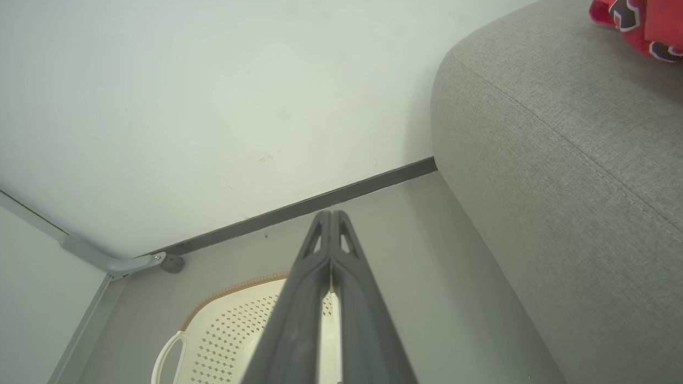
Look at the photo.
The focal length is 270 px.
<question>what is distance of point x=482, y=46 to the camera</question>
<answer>36.1 centimeters</answer>
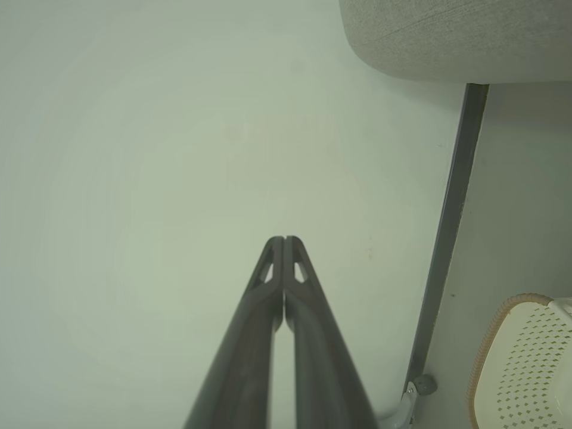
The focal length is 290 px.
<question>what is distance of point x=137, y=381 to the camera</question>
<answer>71.4 centimeters</answer>
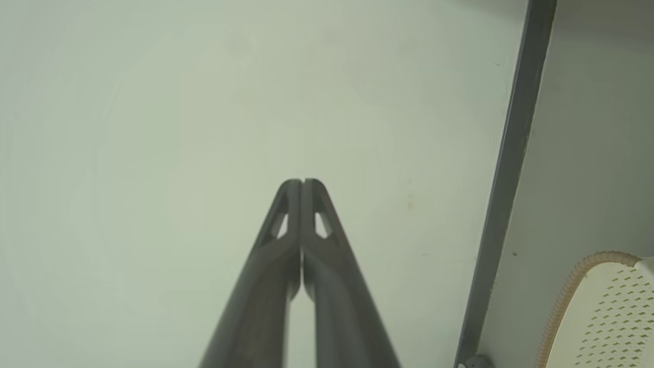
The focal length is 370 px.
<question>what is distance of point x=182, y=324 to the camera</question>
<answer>71.9 centimeters</answer>
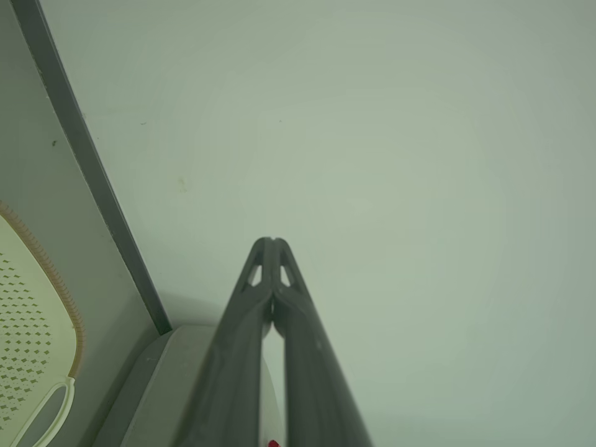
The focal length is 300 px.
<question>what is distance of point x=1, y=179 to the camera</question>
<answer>42.2 centimeters</answer>
